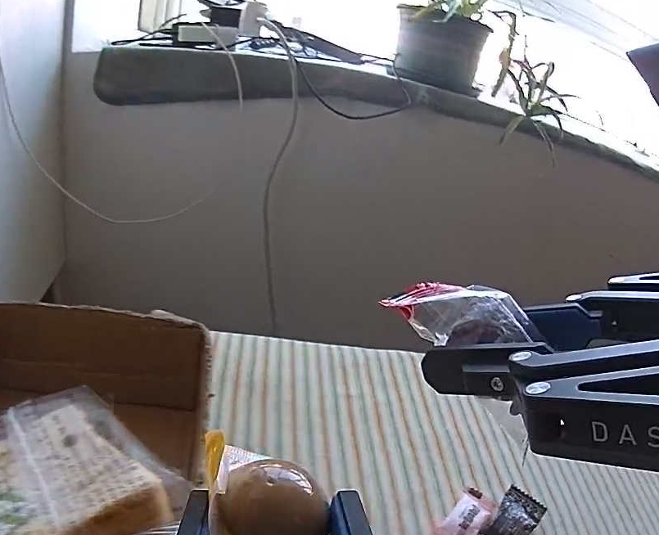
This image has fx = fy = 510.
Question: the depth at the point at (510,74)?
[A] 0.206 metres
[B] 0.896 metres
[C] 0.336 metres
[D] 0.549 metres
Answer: [D] 0.549 metres

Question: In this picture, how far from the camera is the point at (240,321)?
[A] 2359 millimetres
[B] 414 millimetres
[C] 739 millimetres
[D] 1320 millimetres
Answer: [C] 739 millimetres

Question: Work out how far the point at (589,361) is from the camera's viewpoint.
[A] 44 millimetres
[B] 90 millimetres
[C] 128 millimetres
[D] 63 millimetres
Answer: [C] 128 millimetres

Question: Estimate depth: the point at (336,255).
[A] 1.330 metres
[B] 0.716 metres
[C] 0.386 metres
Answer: [B] 0.716 metres

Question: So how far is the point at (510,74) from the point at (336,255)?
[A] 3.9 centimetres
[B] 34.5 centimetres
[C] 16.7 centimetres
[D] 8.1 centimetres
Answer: [B] 34.5 centimetres

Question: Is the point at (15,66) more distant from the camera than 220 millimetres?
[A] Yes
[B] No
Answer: [A] Yes

